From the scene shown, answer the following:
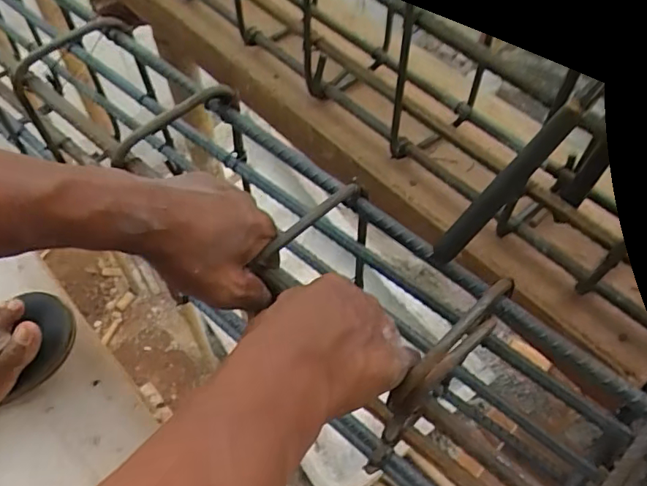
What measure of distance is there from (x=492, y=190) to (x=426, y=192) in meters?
0.21

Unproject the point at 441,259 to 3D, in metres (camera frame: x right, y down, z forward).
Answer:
(0.078, 0.011, 0.362)

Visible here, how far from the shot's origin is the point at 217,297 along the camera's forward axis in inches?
13.10

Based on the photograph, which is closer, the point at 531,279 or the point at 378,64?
the point at 531,279

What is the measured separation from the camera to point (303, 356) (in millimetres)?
251

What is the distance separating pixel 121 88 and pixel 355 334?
0.44 m

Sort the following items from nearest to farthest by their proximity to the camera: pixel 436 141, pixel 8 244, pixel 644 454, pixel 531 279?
pixel 8 244 < pixel 644 454 < pixel 531 279 < pixel 436 141

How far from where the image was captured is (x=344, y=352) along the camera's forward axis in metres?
0.28

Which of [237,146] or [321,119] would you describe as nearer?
[237,146]

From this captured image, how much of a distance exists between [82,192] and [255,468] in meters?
0.17

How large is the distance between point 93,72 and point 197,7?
0.585ft

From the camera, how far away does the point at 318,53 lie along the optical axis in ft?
1.86

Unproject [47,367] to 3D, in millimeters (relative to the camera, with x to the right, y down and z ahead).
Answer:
(-261, 117, 517)

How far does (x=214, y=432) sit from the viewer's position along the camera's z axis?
19.7 centimetres

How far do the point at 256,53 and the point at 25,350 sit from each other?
42.9cm

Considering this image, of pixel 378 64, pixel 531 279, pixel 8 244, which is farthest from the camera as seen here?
pixel 378 64

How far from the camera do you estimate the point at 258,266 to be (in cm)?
35.4

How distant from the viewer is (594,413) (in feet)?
1.22

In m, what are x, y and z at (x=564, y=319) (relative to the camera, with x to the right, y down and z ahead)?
(0.205, 0.065, 0.467)

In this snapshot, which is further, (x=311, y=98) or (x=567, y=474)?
(x=311, y=98)

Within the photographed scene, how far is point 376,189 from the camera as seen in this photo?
550mm

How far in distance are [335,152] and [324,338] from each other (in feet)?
1.22

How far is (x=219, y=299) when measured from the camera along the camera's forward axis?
1.093 ft
